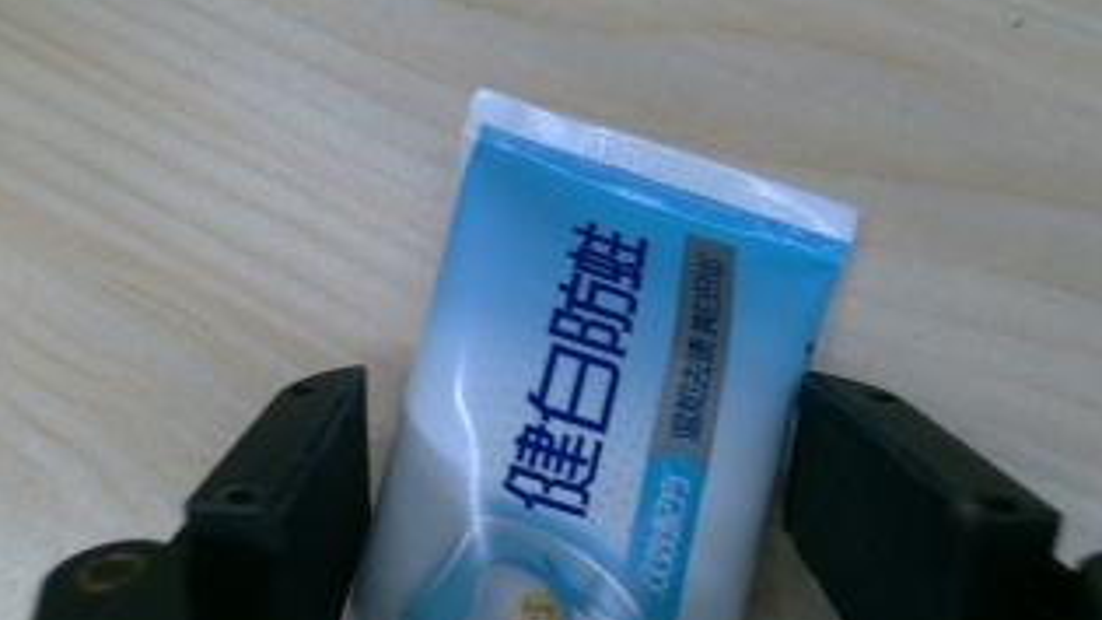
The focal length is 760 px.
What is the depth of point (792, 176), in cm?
12.0
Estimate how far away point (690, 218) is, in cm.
10.5
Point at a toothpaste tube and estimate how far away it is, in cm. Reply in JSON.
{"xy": [638, 278], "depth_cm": 10.1}
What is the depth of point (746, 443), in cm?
8.7
